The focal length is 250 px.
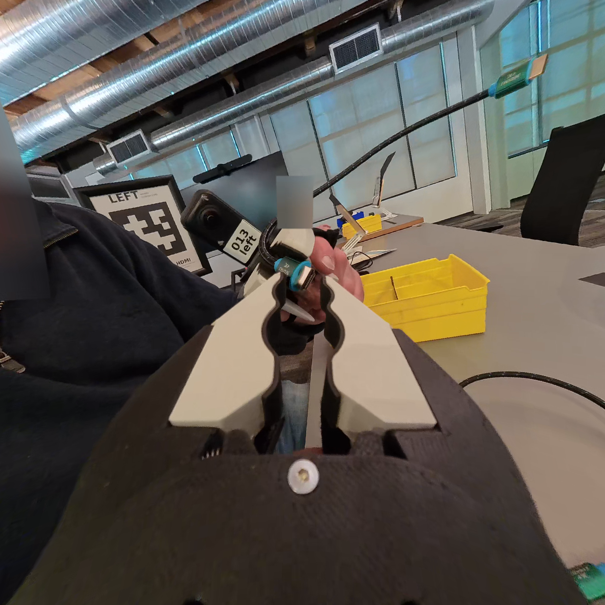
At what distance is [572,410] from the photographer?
0.289 m

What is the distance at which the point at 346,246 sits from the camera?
1624mm

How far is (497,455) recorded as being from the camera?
0.057 m

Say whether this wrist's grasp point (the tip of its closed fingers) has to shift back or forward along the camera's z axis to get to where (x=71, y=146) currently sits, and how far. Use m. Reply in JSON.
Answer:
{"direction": "forward", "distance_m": 4.173}

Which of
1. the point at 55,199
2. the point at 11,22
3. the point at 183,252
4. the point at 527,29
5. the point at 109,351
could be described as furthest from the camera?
the point at 55,199

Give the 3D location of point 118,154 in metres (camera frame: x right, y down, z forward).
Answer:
(-3.068, -2.468, 4.235)

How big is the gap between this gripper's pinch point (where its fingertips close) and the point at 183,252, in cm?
76.5

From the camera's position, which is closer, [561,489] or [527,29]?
[561,489]

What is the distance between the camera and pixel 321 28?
335.1cm

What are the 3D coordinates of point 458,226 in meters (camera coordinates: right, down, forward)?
(2.632, -1.288, 4.295)

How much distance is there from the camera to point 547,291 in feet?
1.719

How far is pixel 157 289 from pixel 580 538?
0.543 meters

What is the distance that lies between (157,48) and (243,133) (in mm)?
1991

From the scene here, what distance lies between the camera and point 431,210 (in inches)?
192.91

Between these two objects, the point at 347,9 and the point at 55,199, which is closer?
the point at 347,9

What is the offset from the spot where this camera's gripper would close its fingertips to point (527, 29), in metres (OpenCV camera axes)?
(3.336, -4.047, 3.619)

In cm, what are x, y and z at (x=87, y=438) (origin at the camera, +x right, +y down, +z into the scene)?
(-20.4, 12.9, 24.1)

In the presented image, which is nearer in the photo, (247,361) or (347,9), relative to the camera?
(247,361)

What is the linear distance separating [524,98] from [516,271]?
5.549 meters

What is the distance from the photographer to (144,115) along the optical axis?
4140 millimetres

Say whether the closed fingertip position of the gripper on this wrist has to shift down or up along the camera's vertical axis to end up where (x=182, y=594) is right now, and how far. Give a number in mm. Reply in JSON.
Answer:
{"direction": "down", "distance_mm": 57}

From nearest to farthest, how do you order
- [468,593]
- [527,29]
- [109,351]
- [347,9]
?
[468,593], [109,351], [347,9], [527,29]

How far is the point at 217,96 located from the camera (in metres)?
4.151

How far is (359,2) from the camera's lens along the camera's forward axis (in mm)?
2568

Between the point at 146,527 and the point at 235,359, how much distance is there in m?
0.043

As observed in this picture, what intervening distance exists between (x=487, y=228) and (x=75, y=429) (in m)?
1.750

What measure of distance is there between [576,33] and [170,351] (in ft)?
22.034
